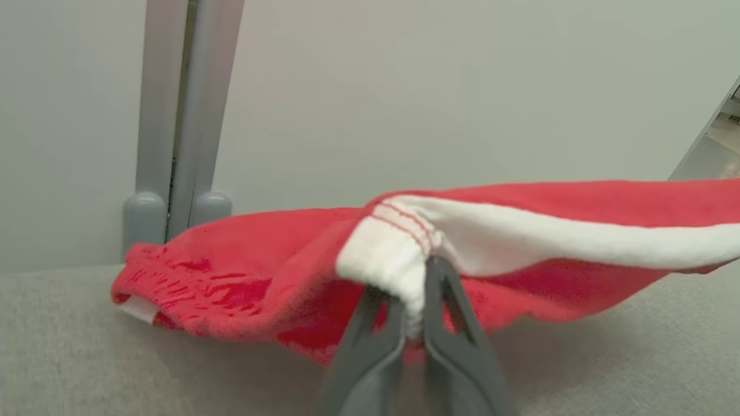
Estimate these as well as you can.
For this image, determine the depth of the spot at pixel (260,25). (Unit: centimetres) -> Estimated at 49.0 cm.
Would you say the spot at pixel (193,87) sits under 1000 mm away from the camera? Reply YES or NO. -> YES
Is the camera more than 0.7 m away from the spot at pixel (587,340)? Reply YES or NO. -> NO
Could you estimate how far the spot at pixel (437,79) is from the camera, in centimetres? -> Approximately 62.1 cm.
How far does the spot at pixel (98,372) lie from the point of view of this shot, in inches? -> Its depth is about 7.5 in.
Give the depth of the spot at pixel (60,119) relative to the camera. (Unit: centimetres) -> About 45.1 cm.
